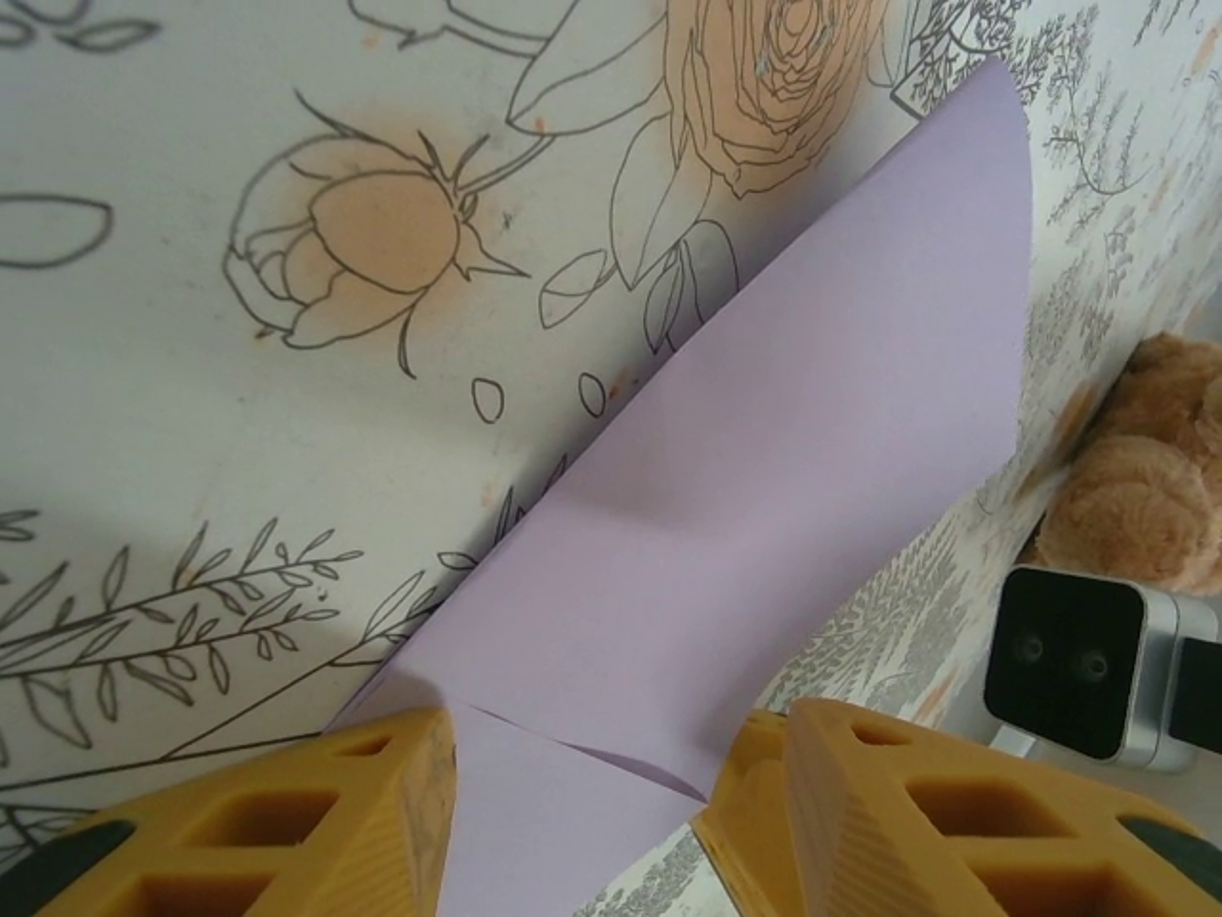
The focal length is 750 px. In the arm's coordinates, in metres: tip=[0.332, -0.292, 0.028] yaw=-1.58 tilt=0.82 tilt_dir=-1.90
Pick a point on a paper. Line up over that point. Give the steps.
Paper: pixel (764, 497)
Where the gripper would land: (538, 669)
Error right in the picture ≈ 0.042 m
Error up in the picture ≈ 0.008 m
Picture right, in the arm's axes = (cos(yaw), sin(yaw)) = (cos(-1.58), sin(-1.58)) = (-0.009, -1.000)
Picture up, in the arm's axes = (-sin(yaw), cos(yaw)) = (1.000, -0.009)
Move = error right × picture right + error up × picture up = 0.042 × (-0.009, -1.000) + 0.008 × (1.000, -0.009) = (0.008, -0.042) m
Target = tip + move = (0.332, -0.292) + (0.008, -0.042) = (0.340, -0.334) m
Length of the move = √(0.008² + (-0.042)²) = 0.043 m
Lined up already (within 0.02 m)? 0.043 ≥ 0.02, so no
